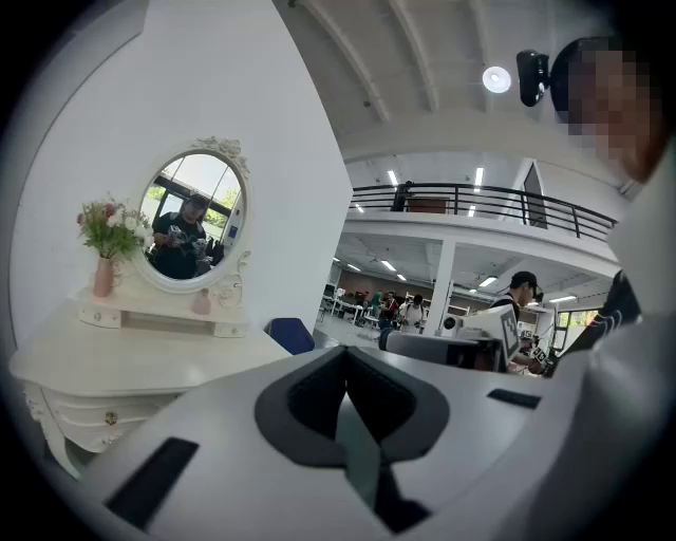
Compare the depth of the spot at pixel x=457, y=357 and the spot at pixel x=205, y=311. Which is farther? The spot at pixel x=205, y=311.
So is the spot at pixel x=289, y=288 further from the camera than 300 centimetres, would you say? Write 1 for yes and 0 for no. 0
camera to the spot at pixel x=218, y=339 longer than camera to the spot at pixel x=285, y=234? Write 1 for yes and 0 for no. 0
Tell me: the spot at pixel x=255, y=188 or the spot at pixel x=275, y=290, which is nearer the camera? The spot at pixel x=255, y=188.
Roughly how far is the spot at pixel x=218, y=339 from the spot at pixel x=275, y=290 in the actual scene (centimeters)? 44 centimetres.
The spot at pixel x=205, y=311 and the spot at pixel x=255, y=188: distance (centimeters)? 62 centimetres.
